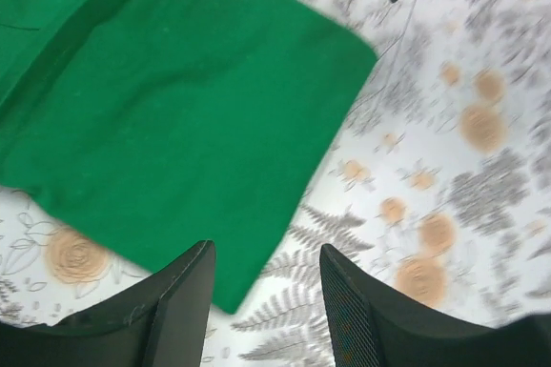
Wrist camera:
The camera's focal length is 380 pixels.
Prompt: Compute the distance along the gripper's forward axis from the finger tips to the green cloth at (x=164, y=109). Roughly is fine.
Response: 13 cm more.

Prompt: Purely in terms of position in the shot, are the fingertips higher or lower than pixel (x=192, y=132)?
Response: In the shot, the fingertips appear lower than pixel (x=192, y=132).

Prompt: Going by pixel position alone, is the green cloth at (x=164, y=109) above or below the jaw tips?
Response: In the camera image, the green cloth at (x=164, y=109) is above the jaw tips.

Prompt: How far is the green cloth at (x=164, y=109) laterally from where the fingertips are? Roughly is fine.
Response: Roughly 7 cm left.

